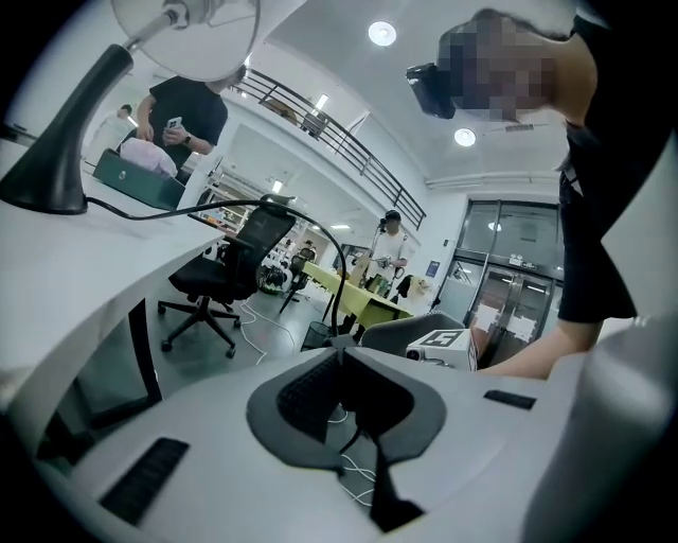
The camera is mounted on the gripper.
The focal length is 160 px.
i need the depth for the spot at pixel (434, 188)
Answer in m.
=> 4.58
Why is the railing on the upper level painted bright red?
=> It isn't red; it's black.
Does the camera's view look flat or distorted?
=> Distorted
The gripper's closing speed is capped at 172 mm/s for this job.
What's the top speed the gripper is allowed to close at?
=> 172 mm/s
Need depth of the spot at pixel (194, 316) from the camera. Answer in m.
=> 0.80
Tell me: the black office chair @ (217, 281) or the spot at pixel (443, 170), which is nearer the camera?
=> black office chair @ (217, 281)
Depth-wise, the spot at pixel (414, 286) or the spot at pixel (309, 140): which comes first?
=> spot at pixel (309, 140)
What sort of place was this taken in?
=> An indoor workshop or office space
